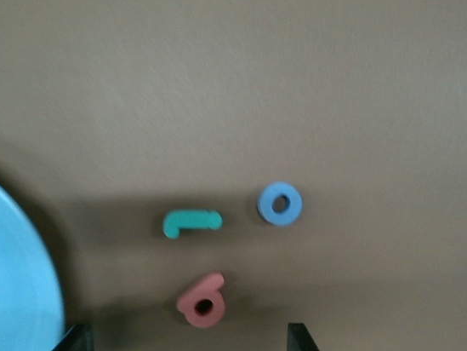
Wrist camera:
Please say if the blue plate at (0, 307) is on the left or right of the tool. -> left
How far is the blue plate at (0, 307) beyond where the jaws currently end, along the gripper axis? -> ~2 centimetres
